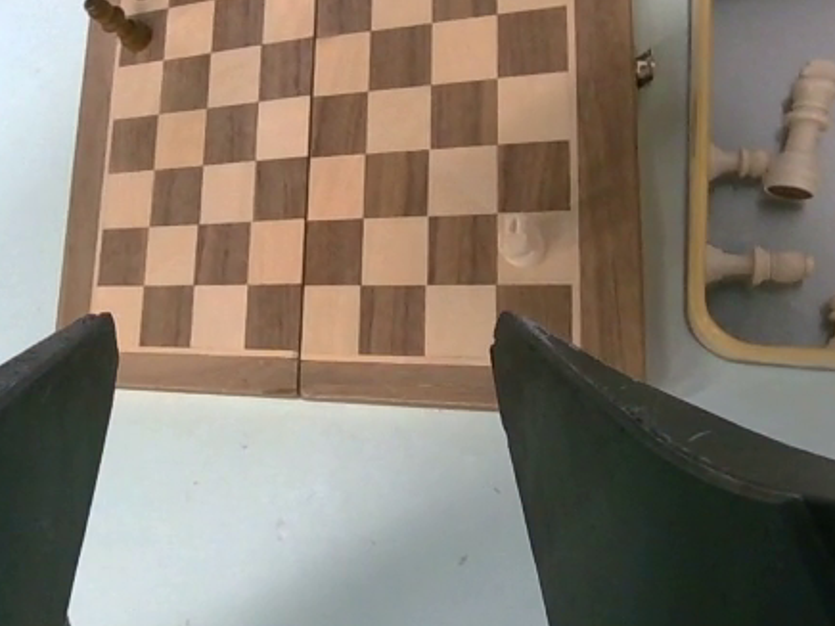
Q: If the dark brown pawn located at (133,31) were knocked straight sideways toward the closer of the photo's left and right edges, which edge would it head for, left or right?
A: left
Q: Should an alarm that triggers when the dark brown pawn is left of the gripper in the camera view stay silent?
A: no
